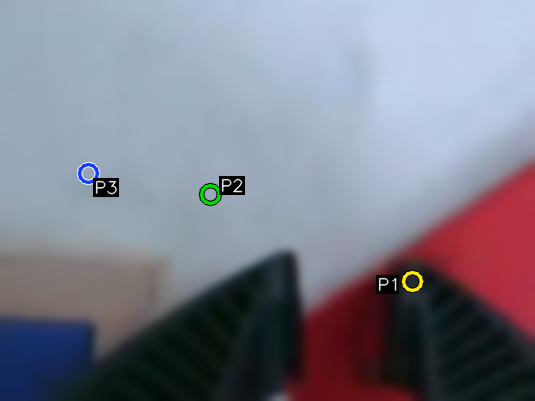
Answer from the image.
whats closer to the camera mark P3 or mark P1 mark P1
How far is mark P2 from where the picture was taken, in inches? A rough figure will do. 5 inches
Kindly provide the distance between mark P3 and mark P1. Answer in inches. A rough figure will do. 2 inches
